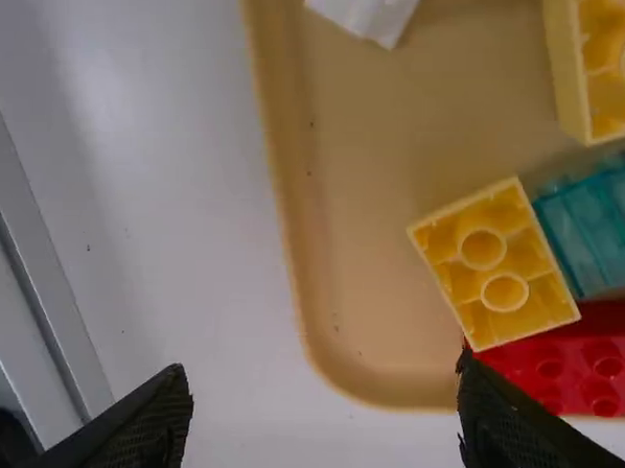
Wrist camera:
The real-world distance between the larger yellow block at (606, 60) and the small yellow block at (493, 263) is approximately 5.6 centimeters.
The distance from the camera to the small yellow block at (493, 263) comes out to 11.5 centimeters.
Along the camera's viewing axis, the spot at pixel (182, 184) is 15.3 centimeters out.
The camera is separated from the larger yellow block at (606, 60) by 9.0 centimeters.
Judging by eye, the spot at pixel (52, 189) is 16.7 centimeters from the camera.
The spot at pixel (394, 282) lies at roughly 15.0 centimeters from the camera.
